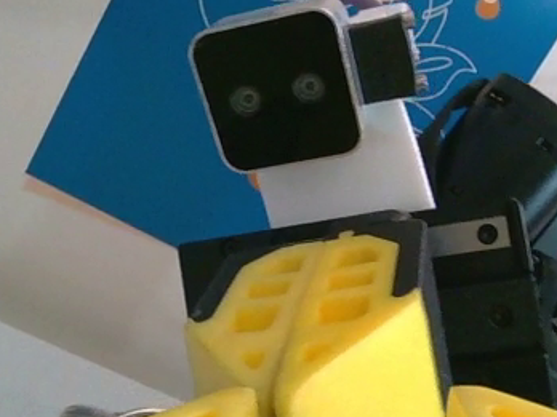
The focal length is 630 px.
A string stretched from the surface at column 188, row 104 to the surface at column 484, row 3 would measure 32.6 cm.
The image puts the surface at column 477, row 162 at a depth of 24.0 cm.
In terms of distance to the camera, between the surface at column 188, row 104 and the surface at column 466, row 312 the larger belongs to the surface at column 188, row 104.
